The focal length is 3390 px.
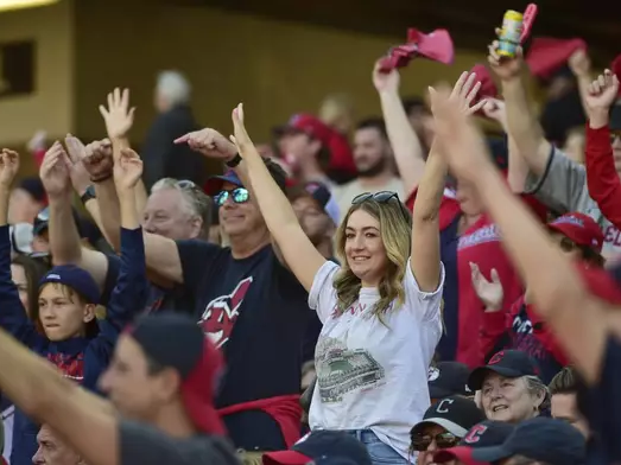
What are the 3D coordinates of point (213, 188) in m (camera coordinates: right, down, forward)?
(-0.43, -0.20, 14.94)

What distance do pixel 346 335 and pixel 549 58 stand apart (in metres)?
7.54

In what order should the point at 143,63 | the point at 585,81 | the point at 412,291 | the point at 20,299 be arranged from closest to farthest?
the point at 412,291 < the point at 20,299 < the point at 585,81 < the point at 143,63

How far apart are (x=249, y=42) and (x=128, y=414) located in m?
20.8

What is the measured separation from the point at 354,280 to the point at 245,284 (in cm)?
185

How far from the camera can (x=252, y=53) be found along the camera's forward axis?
29223 mm

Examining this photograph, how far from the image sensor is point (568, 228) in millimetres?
14313

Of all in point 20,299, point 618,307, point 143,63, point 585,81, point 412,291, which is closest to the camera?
point 618,307

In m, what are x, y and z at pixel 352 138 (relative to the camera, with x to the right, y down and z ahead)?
(0.34, -0.76, 27.45)

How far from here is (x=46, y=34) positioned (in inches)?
1083

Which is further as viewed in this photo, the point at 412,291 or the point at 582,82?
the point at 582,82

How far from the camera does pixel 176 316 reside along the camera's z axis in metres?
8.69

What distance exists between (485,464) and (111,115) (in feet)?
17.9

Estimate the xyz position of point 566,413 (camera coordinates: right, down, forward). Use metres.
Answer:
(0.93, 0.66, 12.36)

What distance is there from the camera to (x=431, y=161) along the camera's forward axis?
38.3 ft

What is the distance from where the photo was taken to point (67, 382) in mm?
8380

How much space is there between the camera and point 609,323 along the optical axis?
7777mm

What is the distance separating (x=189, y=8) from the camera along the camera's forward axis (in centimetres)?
2863

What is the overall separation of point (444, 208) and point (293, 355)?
2827 millimetres

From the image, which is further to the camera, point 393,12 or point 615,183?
point 393,12

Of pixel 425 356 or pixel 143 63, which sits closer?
pixel 425 356

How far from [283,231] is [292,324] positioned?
1405mm

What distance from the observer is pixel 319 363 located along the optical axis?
474 inches
